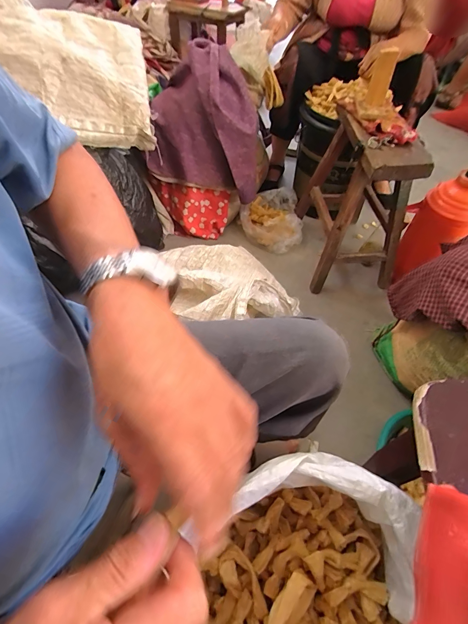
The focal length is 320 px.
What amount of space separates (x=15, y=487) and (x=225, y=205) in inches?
43.68

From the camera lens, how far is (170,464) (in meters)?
0.172

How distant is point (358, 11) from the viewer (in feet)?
3.603

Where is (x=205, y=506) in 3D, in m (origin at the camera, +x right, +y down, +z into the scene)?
(-0.015, 0.104, 0.173)

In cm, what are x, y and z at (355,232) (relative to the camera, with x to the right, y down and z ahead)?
(49.0, -32.2, 130.5)

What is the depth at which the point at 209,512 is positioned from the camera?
0.174 meters

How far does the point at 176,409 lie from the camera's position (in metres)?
0.181

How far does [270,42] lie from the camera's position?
0.990 meters

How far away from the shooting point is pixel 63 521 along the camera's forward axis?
250 millimetres

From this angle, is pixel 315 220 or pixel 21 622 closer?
pixel 21 622

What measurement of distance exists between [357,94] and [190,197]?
60.7 centimetres

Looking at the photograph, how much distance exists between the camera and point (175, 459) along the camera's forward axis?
0.172 meters

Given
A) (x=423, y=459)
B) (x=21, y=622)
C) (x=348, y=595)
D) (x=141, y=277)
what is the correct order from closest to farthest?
1. (x=21, y=622)
2. (x=141, y=277)
3. (x=423, y=459)
4. (x=348, y=595)

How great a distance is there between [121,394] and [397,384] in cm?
85.1

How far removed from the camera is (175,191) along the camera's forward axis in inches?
44.99

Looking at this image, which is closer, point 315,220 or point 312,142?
point 312,142

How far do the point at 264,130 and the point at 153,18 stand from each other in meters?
0.968

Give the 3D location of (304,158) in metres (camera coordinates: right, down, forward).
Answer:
(0.250, -0.545, 1.148)

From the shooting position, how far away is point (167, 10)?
1653 mm

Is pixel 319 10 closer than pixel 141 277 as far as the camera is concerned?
No

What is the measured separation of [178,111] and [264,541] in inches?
43.72

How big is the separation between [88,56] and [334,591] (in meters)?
1.083

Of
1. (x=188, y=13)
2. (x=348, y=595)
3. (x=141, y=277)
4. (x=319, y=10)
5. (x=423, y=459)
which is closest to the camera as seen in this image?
(x=141, y=277)
